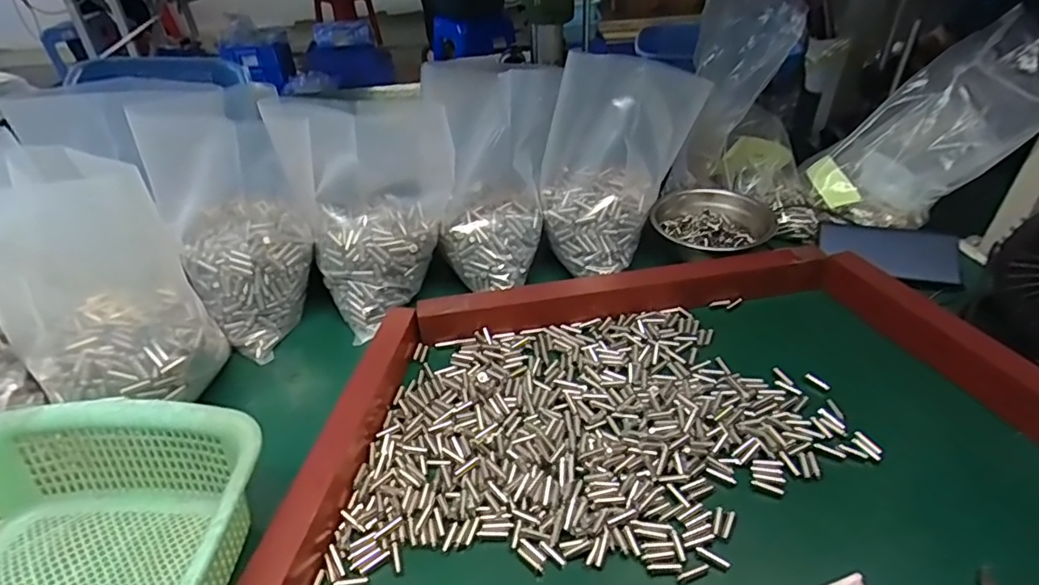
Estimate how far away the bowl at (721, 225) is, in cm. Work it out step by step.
Edges: (649, 220), (777, 220)
Actual size ≈ 14.1 cm
Size in pixels = 777 − 649 = 128 px
Focal length ≈ 560 px
Distance from the camera = focal length × actual size / size in pixels = 560 × 14.1 / 128 = 61.7 cm
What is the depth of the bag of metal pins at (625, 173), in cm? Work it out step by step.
Edges: (653, 61), (572, 275)
Actual size ≈ 23.9 cm
Size in pixels = √((653 − 572)² + (275 − 61)²) = 229 px
Distance from the camera = focal length × actual size / size in pixels = 560 × 23.9 / 229 = 58.4 cm
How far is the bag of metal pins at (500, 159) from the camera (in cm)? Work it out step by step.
Edges: (493, 57), (465, 283)
Actual size ≈ 22.4 cm
Size in pixels = √((493 − 465)² + (283 − 57)²) = 228 px
Distance from the camera = focal length × actual size / size in pixels = 560 × 22.4 / 228 = 55.0 cm
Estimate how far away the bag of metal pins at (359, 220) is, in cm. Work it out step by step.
Edges: (268, 98), (359, 345)
Actual size ≈ 25.7 cm
Size in pixels = √((359 − 268)² + (345 − 98)²) = 263 px
Distance from the camera = focal length × actual size / size in pixels = 560 × 25.7 / 263 = 54.7 cm
